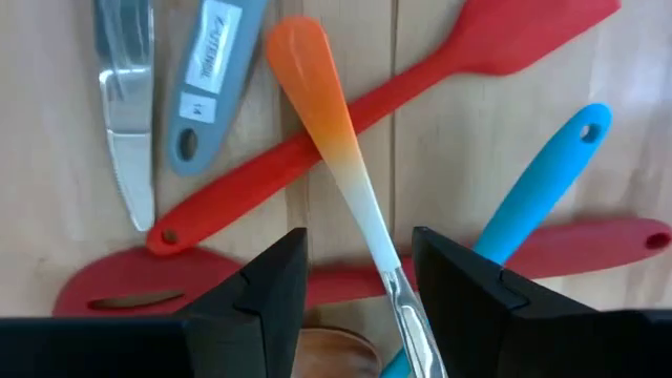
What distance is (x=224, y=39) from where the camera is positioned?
0.111 m

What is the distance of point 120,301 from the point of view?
0.457 ft

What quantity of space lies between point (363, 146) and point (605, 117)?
0.280 ft

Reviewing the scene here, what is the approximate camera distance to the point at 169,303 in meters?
0.140

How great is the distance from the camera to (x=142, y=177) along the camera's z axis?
0.131 metres

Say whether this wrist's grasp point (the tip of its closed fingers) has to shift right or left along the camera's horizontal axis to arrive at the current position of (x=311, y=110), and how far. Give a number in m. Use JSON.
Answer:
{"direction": "left", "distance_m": 0.019}

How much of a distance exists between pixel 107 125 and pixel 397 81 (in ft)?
0.363

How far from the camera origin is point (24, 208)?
0.429 feet

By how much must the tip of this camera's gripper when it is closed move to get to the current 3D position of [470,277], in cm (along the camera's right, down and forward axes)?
(1.8, 0.1, -3.7)

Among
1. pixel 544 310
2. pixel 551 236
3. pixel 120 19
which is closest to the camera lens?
pixel 544 310

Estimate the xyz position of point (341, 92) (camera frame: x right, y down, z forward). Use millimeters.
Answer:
(3, -34, 123)

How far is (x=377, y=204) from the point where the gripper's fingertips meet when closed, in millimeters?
29

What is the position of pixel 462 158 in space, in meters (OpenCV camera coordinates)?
(0.055, -0.012, 0.145)

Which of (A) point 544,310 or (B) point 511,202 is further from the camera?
(B) point 511,202

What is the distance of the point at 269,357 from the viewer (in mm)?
63

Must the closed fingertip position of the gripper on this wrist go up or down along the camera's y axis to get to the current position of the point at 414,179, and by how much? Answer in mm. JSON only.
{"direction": "up", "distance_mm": 22}

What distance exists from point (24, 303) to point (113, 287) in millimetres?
40

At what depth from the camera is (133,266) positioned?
0.136 metres

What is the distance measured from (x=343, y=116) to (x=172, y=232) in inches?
3.18

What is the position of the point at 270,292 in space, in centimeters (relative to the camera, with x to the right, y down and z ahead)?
(-1.2, 2.0, 6.4)

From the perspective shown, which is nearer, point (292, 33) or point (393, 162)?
point (292, 33)

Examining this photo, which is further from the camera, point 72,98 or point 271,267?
point 72,98

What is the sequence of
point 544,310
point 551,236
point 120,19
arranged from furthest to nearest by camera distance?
point 551,236
point 120,19
point 544,310

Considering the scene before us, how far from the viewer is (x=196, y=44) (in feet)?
0.366

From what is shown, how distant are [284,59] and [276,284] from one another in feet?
0.270

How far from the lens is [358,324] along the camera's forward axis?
0.522ft

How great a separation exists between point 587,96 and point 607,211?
0.056 metres
